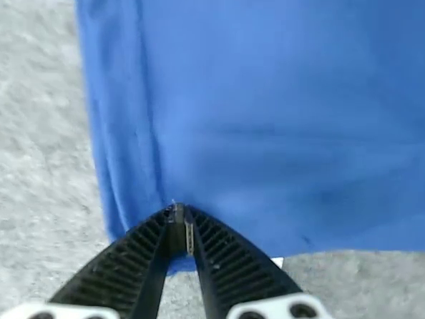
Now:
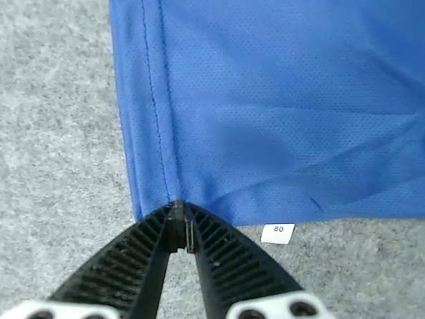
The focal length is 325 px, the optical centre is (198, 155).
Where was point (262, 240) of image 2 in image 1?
hidden
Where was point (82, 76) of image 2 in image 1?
[40, 93]
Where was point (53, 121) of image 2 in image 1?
[8, 141]
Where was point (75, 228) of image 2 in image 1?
[39, 252]
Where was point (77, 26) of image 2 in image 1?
[30, 35]
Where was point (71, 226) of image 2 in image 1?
[35, 250]
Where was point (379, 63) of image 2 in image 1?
[370, 83]
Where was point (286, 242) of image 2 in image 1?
hidden
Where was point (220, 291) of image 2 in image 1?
on the gripper
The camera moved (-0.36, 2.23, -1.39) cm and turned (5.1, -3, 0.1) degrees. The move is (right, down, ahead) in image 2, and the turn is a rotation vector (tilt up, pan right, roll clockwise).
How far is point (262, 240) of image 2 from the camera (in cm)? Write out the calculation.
Same point in image 1: hidden, so can't triangulate
Depth ≈ 16.2 cm
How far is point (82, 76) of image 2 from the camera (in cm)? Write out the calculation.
Same point in image 1: (40, 93)
Lens distortion: small
Without the rotation = (40, 93) rotated by (-5.1, 3, -0.1) degrees = (62, 124)
Parallax in y = 124 - 76 = 48 px
Pixels from centre = 124 - 155 = -31 px
Depth = (focal length · move down - pixels from centre · move ahead) / parallax = (325 · 2.23 - (-31) · (-1.39)) / 48 = (724.75 - 43.09) / 48 = 681.66 / 48 = 14.2 cm
